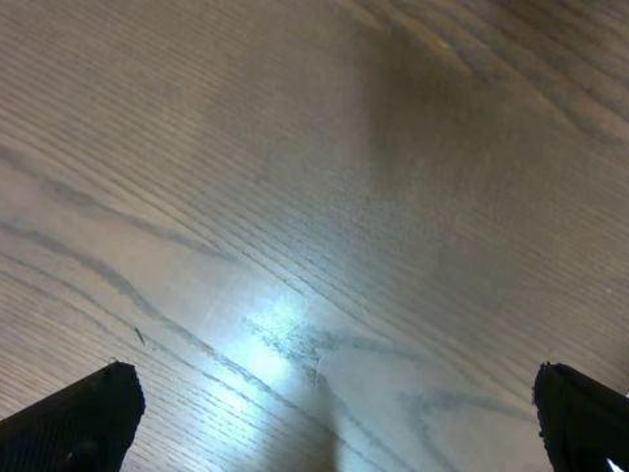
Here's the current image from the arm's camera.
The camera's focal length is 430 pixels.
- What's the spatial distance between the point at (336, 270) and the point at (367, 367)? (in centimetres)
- I'd say 7.3 cm.
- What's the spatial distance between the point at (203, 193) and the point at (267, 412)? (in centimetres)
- I'd say 16.5 cm.
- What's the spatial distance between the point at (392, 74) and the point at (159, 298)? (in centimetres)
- I'd say 22.5 cm.
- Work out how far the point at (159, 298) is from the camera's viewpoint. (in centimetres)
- Its depth is about 31.3 cm.
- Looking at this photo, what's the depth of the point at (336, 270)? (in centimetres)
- Somewhere near 29.5 cm.
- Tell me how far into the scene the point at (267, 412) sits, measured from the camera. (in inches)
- Somewhere near 12.3 in.
